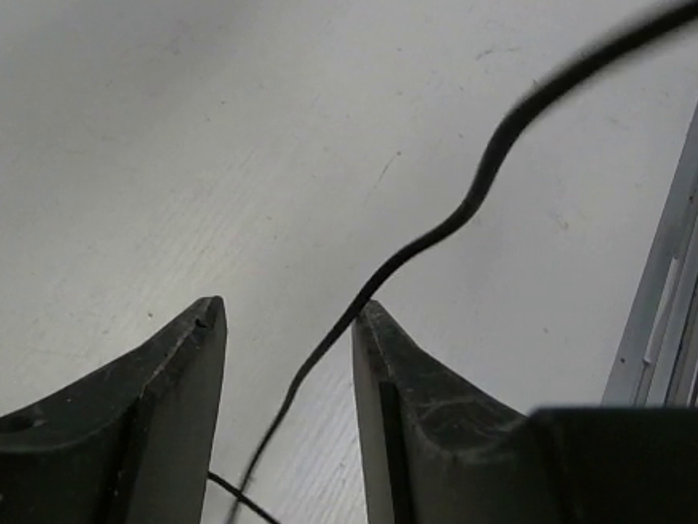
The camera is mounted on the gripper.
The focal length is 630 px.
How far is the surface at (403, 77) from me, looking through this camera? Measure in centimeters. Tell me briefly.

Looks like 36.7 cm.

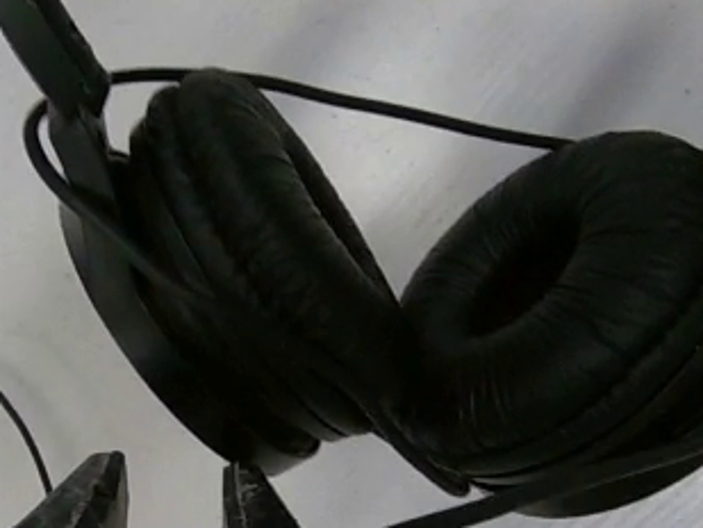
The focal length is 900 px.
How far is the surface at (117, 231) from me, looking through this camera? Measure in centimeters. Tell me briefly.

Looks like 14.3 cm.

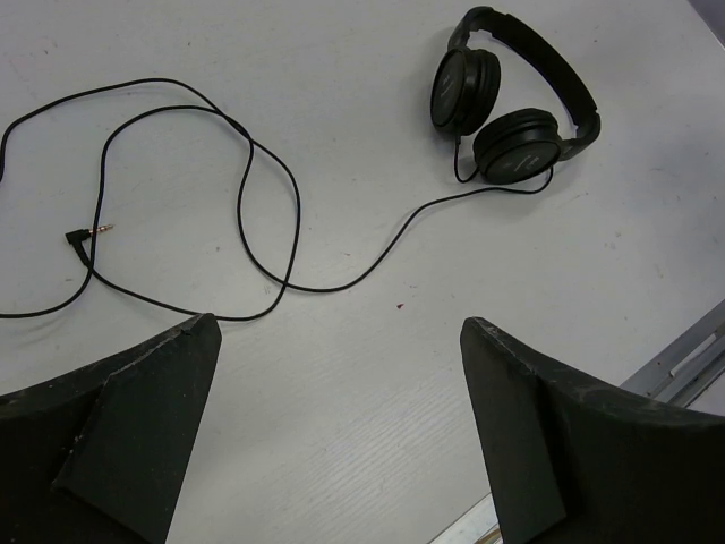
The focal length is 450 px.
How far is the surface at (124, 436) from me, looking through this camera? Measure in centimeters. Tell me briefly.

Looks like 9.2 cm.

